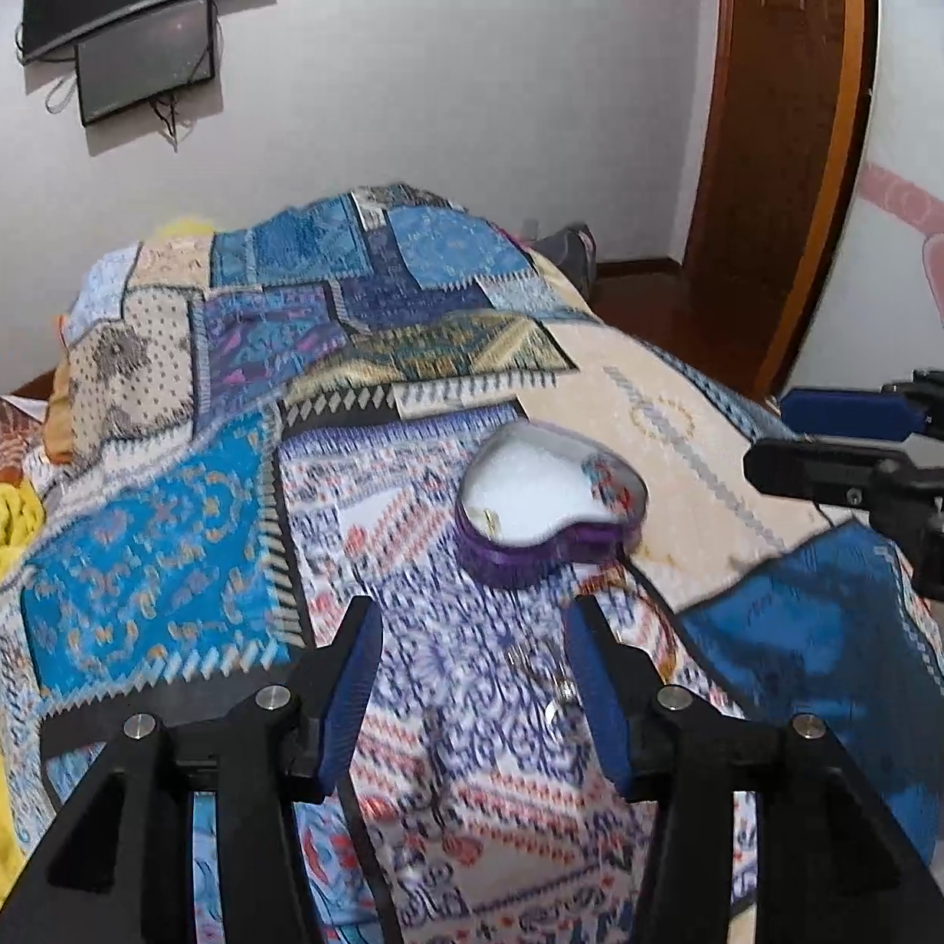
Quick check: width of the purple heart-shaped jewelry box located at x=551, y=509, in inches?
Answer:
Roughly 4 in.
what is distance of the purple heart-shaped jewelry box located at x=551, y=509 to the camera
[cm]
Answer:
That's 24 cm.
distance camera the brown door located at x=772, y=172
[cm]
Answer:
125 cm or so.
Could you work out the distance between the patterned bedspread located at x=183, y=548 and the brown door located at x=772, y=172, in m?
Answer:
It comes to 2.10 m.
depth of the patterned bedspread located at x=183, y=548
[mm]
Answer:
The camera is 243 mm from the patterned bedspread located at x=183, y=548.
